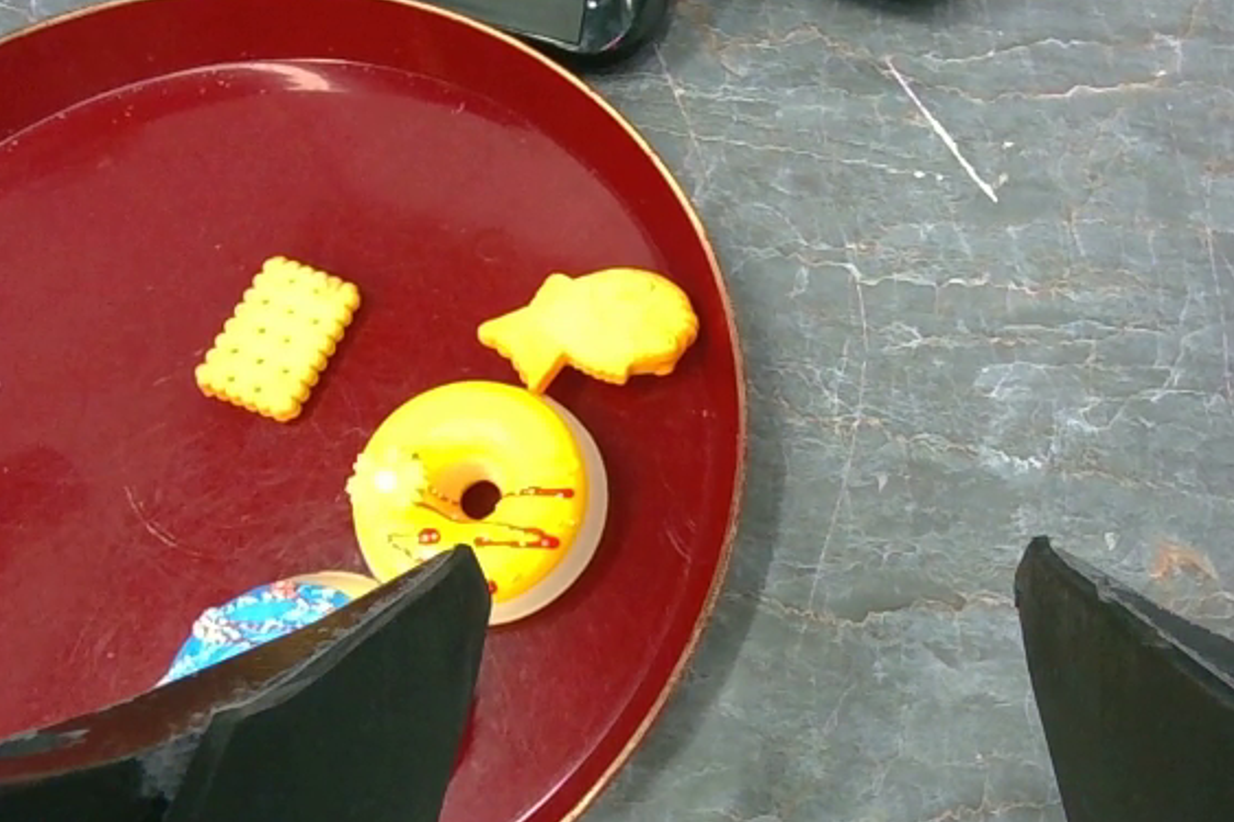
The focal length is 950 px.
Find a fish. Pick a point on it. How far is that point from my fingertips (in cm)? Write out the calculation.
Where the fingertips would meet: at (750, 568), depth ≈ 15.0 cm
Fish: at (606, 325), depth ≈ 27.8 cm
Ahead = object depth - fingertip depth = 27.8 - 15.0 = 12.8 cm
Right of the fingertips ≈ -4.4 cm
Down from the fingertips ≈ -5.7 cm
Straight-line distance = sqrt(ahead^2 + right^2 + down^2) = sqrt(12.8^2 + (-4.4)^2 + (-5.7)^2) = 14.7 cm
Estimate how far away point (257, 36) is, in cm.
31.4
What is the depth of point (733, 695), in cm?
27.1
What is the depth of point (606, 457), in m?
0.286
